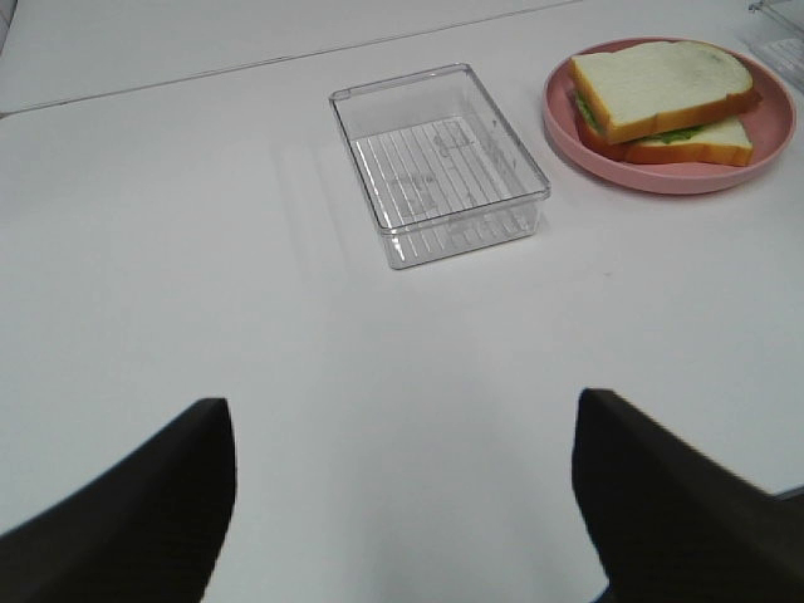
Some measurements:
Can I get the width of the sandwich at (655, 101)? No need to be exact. about 6 inches
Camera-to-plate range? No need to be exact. about 21 inches
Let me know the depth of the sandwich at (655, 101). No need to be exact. about 20 inches
